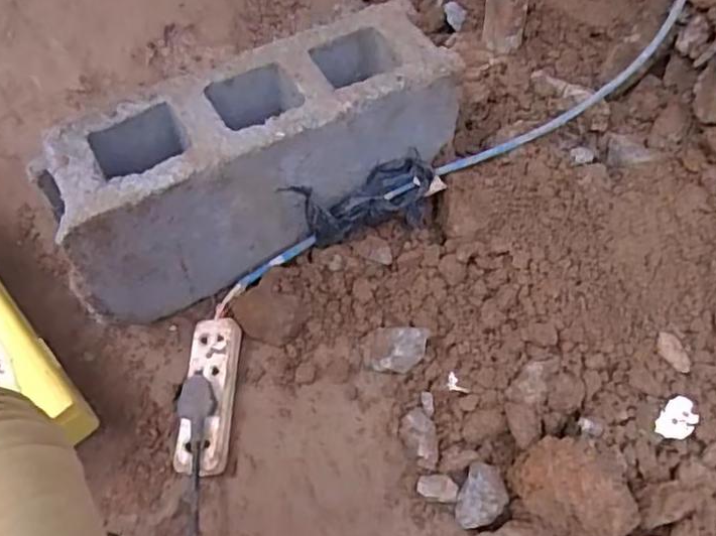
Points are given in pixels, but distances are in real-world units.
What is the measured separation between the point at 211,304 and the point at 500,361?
12.11 inches

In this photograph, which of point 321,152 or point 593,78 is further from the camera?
point 593,78

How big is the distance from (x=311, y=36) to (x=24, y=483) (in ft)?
1.685

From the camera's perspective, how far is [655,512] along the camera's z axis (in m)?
0.549

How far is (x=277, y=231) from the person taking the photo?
697mm

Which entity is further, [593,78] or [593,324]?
[593,78]

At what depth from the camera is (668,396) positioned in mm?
583

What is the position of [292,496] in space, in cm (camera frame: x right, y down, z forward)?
(-5.5, 19.9, 60.1)

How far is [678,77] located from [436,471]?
511 millimetres

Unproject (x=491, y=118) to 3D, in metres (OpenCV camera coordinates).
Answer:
(0.155, -0.172, 0.758)

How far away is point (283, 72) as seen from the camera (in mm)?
634

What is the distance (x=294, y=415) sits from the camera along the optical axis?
0.633 m

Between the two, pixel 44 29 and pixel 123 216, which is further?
pixel 44 29

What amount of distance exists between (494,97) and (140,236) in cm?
41.6

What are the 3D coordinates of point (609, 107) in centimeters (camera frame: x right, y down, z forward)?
(29.6, -18.8, 76.3)

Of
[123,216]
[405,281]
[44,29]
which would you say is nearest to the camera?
[123,216]

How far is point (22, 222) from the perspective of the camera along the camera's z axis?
0.771 meters

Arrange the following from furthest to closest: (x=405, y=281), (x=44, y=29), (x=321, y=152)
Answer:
(x=44, y=29), (x=405, y=281), (x=321, y=152)

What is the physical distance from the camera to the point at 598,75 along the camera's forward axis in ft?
2.504

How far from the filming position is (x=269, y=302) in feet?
2.171

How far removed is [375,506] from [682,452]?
272 millimetres

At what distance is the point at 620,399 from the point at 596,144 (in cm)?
31.1

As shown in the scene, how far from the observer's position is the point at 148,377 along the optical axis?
0.690 meters
